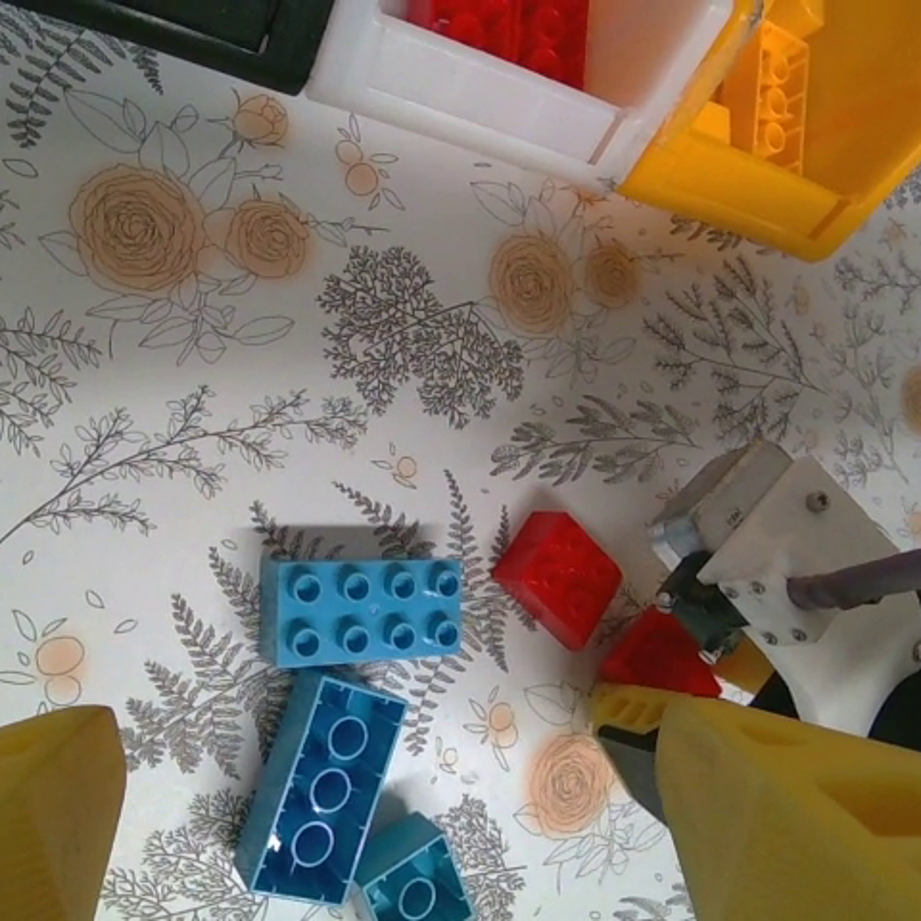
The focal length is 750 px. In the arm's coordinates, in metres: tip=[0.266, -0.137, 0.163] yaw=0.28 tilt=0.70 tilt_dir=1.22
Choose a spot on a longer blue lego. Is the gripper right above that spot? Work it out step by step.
Longer blue lego: at (317, 795)
Going straight down, the gripper lands at: (170, 618)
Offset right in the picture ≈ 0.042 m
Offset up in the picture ≈ -0.055 m
Picture right, in the arm's axes = (cos(yaw), sin(yaw)) = (cos(0.28), sin(0.28)) = (0.961, 0.276)
Picture up, in the arm's axes = (-sin(yaw), cos(yaw)) = (-0.276, 0.961)
Move = offset right × picture right + offset up × picture up = 0.042 × (0.961, 0.276) + (-0.055) × (-0.276, 0.961) = (0.056, -0.041) m
Goal = tip + move = (0.266, -0.137) + (0.056, -0.041) = (0.322, -0.178) m
Distance to move = √(0.056² + (-0.041)²) = 0.069 m
Lined up (within 0.02 m)? 0.069 ≥ 0.02, so no
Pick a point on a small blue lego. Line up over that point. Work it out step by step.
Small blue lego: at (405, 877)
Going straight down, the gripper lands at: (170, 618)
Offset right in the picture ≈ 0.071 m
Offset up in the picture ≈ -0.084 m
Picture right, in the arm's axes = (cos(yaw), sin(yaw)) = (cos(0.28), sin(0.28)) = (0.961, 0.276)
Picture up, in the arm's axes = (-sin(yaw), cos(yaw)) = (-0.276, 0.961)
Move = offset right × picture right + offset up × picture up = 0.071 × (0.961, 0.276) + (-0.084) × (-0.276, 0.961) = (0.091, -0.061) m
Goal = tip + move = (0.266, -0.137) + (0.091, -0.061) = (0.357, -0.198) m
Distance to move = √(0.091² + (-0.061)²) = 0.110 m
Lined up already (within 0.02 m)? 0.110 ≥ 0.02, so no
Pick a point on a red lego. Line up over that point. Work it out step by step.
Red lego: at (555, 570)
Going straight down, the gripper lands at: (170, 618)
Offset right in the picture ≈ 0.130 m
Offset up in the picture ≈ 0.010 m
Picture right, in the arm's axes = (cos(yaw), sin(yaw)) = (cos(0.28), sin(0.28)) = (0.961, 0.276)
Picture up, in the arm's axes = (-sin(yaw), cos(yaw)) = (-0.276, 0.961)
Move = offset right × picture right + offset up × picture up = 0.130 × (0.961, 0.276) + 0.010 × (-0.276, 0.961) = (0.122, 0.045) m
Goal = tip + move = (0.266, -0.137) + (0.122, 0.045) = (0.388, -0.092) m
Distance to move = √(0.122² + 0.045²) = 0.130 m
Lined up already (within 0.02 m)? 0.130 ≥ 0.02, so no
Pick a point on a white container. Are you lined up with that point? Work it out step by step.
White container: at (384, 68)
Going straight down, the gripper lands at: (170, 618)
Offset right in the picture ≈ 0.051 m
Offset up in the picture ≈ 0.164 m
Picture right, in the arm's axes = (cos(yaw), sin(yaw)) = (cos(0.28), sin(0.28)) = (0.961, 0.276)
Picture up, in the arm's axes = (-sin(yaw), cos(yaw)) = (-0.276, 0.961)
Move = offset right × picture right + offset up × picture up = 0.051 × (0.961, 0.276) + 0.164 × (-0.276, 0.961) = (0.004, 0.172) m
Goal = tip + move = (0.266, -0.137) + (0.004, 0.172) = (0.270, 0.035) m
Distance to move = √(0.004² + 0.172²) = 0.172 m
Lined up (within 0.02 m)? 0.172 ≥ 0.02, so no
